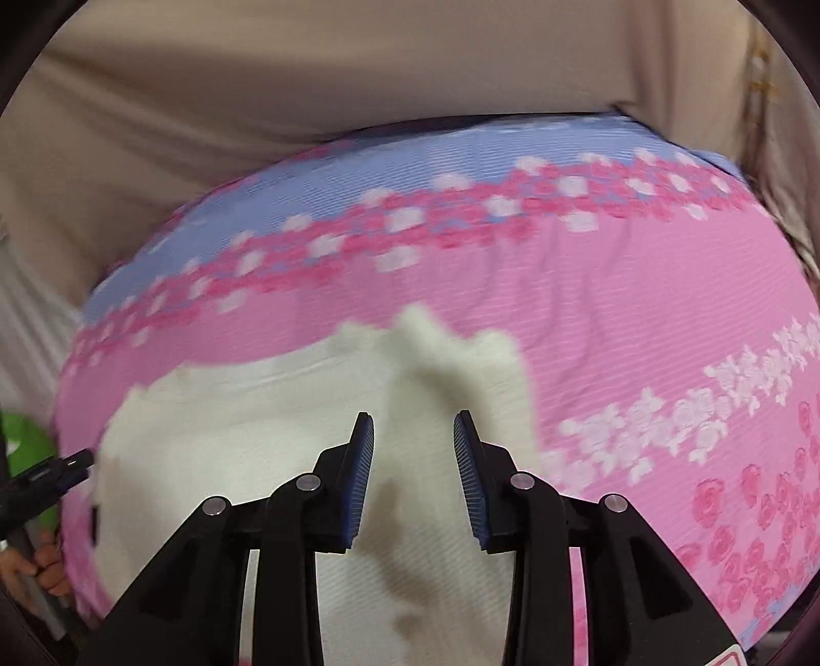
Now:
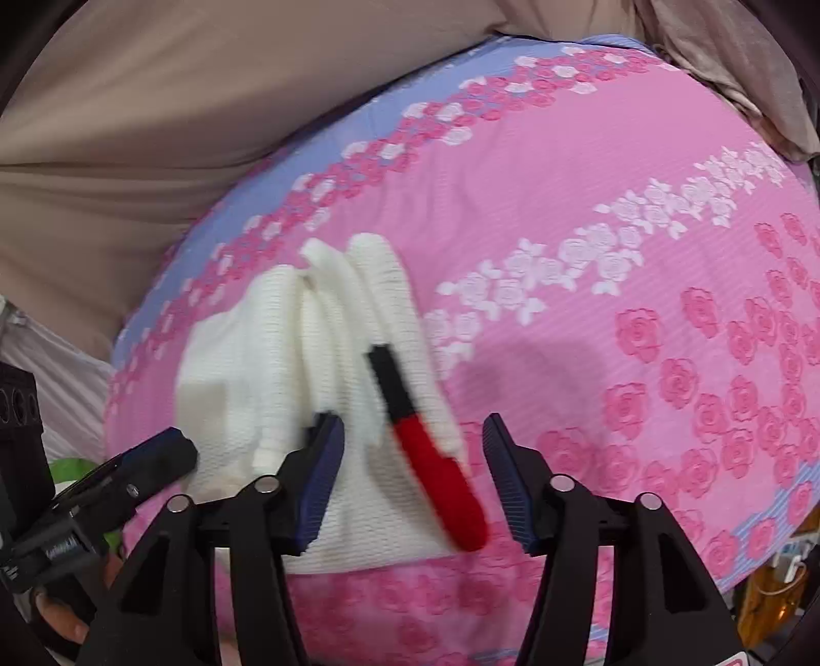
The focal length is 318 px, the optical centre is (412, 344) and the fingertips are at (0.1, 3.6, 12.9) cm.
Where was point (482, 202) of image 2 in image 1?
[611, 324]
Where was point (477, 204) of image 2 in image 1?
[607, 324]
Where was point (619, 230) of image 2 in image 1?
[717, 399]
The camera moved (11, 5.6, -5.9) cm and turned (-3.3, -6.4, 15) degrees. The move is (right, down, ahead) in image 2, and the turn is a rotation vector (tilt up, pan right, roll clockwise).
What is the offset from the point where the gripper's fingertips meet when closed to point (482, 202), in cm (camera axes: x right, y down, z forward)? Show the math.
In image 1: (611, 324)
Lens distortion: too large to triangulate
Estimated depth ≈ 25.8 cm
Right of the camera ≈ 6.2 cm
Down from the camera ≈ -12.7 cm
Offset = (right, down, depth) - fingertips = (6.2, -12.7, 25.8) - (0.1, 3.6, 12.9) = (6.1, -16.3, 12.9) cm
Between the fingers? no
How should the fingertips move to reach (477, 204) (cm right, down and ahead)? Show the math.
In image 1: (607, 324)
Lens distortion: too large to triangulate
Estimated depth ≈ 25.9 cm
Right of the camera ≈ 5.8 cm
Down from the camera ≈ -12.5 cm
Offset = (right, down, depth) - fingertips = (5.8, -12.5, 25.9) - (0.1, 3.6, 12.9) = (5.7, -16.1, 13.0) cm
Between the fingers? no
